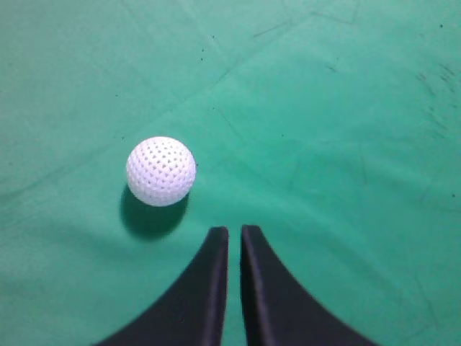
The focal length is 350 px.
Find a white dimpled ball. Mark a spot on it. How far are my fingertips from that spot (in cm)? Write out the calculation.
Where the fingertips would meet: at (237, 254), depth: about 12.0 cm
White dimpled ball: at (160, 163), depth: about 19.1 cm
Forward = object depth - fingertip depth = 19.1 - 12.0 = 7.1 cm
Right of the fingertips: about -4.0 cm
Down from the fingertips: about -3.0 cm
Total distance = sqrt(forward^2 + right^2 + down^2) = sqrt(7.1^2 + (-4.0)^2 + (-3.0)^2) = 8.7 cm
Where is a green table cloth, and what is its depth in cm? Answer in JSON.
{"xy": [314, 109], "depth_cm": 24.3}
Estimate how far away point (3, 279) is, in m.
0.212
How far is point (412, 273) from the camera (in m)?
0.235
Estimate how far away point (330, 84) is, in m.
0.247
